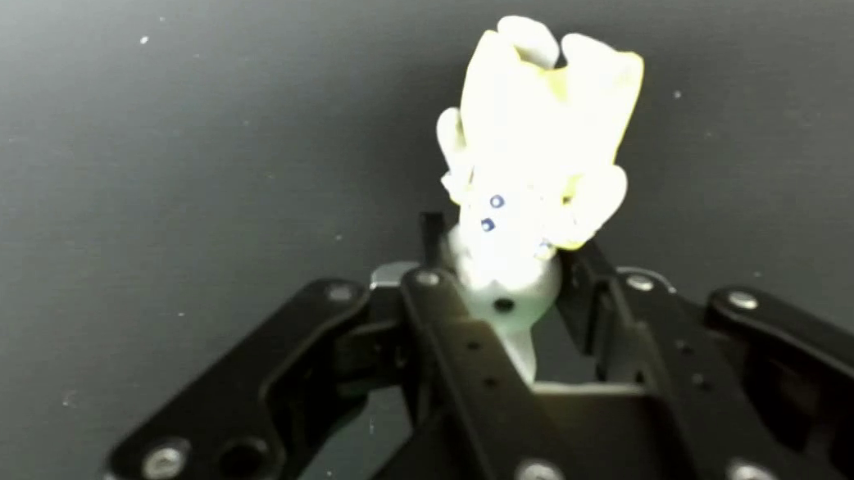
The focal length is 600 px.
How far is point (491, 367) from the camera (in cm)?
9.2
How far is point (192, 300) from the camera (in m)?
0.213
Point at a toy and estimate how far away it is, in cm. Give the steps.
Pixel: (541, 129)
Opposite edges: (440, 146), (601, 226)
Size in the image = √((601 - 440)² + (226 - 146)²) = 180 px
Physical size ≈ 4.5 cm
Depth = focal length × physical size / size in the image = 600 × 4.5 / 180 = 15.0 cm
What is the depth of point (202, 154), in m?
0.192
